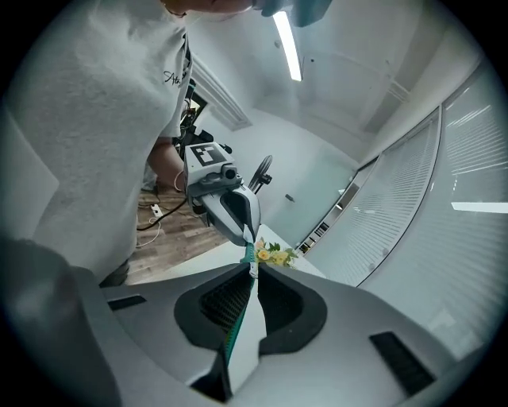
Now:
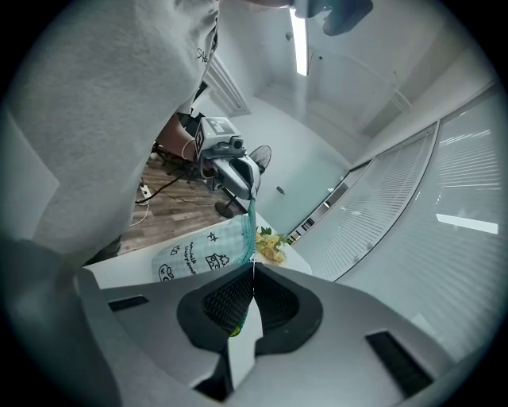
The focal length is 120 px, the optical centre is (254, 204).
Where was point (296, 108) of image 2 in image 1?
[294, 114]
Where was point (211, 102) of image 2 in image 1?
[213, 118]
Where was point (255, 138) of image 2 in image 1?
[260, 149]
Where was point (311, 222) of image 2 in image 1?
[325, 227]
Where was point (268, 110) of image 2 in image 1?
[269, 120]
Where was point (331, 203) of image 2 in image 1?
[343, 205]
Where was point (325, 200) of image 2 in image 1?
[337, 202]
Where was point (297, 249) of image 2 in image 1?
[311, 258]
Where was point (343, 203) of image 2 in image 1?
[356, 204]
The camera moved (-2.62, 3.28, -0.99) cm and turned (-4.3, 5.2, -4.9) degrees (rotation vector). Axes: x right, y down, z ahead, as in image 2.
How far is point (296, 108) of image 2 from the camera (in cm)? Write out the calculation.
Same point in image 1: (294, 114)
Lens distortion: too large to triangulate
Depth by eye ≈ 241.4 cm
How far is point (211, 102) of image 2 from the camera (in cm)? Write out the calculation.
Same point in image 1: (213, 118)
Lens distortion: too large to triangulate
Depth by eye ≈ 223.3 cm
